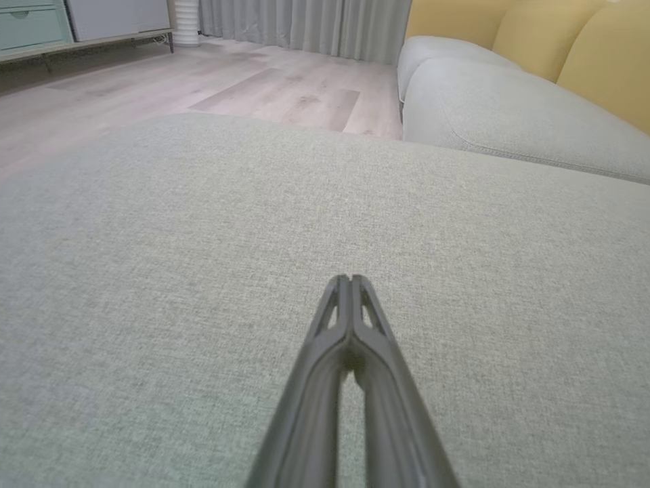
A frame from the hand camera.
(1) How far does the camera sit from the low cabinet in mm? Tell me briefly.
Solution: Roughly 1481 mm from the viewpoint.
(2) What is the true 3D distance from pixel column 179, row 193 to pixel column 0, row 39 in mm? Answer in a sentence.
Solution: The distance is about 1913 mm.
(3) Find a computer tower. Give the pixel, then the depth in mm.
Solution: I can't answer that: there isn't a computer tower in the photo.
